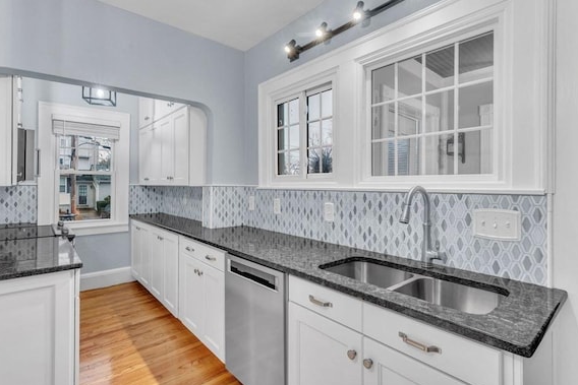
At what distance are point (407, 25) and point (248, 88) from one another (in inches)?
63.9

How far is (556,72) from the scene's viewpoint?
126 centimetres

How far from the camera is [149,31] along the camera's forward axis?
236cm

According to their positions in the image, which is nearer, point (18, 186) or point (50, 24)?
point (50, 24)

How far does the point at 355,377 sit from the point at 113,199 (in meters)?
3.80

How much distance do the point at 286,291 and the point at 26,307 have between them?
1.29 metres

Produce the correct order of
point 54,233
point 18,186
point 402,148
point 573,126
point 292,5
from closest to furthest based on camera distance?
point 573,126 < point 402,148 < point 292,5 < point 54,233 < point 18,186

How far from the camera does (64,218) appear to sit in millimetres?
3683

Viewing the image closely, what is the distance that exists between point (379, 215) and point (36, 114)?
3.83 metres

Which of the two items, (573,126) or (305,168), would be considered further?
(305,168)

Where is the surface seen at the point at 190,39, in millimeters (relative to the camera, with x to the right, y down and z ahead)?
(-841, -1317, 2601)

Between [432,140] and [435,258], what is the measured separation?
0.64 m

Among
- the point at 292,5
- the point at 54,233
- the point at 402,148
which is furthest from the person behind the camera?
the point at 54,233

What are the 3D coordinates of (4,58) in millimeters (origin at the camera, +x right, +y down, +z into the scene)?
(-1674, -792, 1769)

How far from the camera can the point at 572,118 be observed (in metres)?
1.23

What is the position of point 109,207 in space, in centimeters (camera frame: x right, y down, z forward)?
(-235, 20, 401)

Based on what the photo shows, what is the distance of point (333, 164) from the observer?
2146 millimetres

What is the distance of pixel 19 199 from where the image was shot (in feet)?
10.7

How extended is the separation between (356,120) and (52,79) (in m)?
2.04

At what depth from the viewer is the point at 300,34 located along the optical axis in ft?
7.77

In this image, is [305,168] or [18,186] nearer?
[305,168]

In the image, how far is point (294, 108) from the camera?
2567 millimetres

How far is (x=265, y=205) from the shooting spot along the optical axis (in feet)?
9.13
